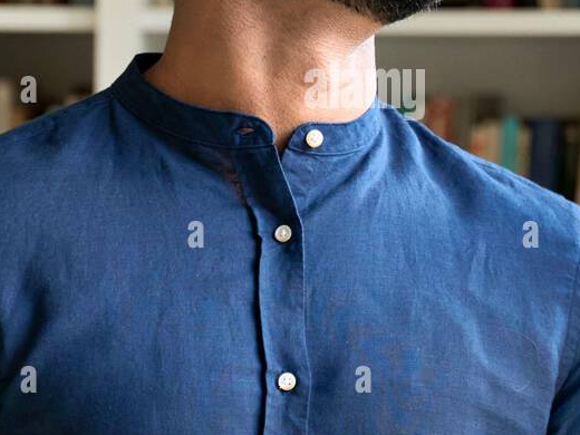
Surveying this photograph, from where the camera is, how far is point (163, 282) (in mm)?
1084

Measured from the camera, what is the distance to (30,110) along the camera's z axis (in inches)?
83.0

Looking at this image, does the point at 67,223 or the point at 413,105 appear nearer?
the point at 67,223

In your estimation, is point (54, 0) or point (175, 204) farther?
point (54, 0)

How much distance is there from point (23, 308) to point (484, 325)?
342 mm

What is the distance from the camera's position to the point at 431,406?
109 centimetres

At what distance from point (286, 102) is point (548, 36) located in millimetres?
1078

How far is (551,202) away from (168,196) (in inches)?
12.6

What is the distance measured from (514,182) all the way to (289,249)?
23cm

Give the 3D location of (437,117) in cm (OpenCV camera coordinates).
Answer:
(21, -14, 208)

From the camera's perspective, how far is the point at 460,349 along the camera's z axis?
43.5 inches

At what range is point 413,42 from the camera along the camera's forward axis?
2.20 metres

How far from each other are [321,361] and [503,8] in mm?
1037

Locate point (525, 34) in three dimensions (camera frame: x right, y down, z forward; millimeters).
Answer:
(323, -251, 1996)

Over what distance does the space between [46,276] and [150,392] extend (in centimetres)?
11

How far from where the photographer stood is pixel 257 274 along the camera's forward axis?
1091mm

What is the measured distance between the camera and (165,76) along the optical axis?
3.92 feet

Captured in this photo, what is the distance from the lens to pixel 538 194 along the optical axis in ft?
3.98

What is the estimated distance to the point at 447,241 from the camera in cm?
115

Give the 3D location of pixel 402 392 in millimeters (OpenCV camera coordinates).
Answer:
(82, 128, 1086)
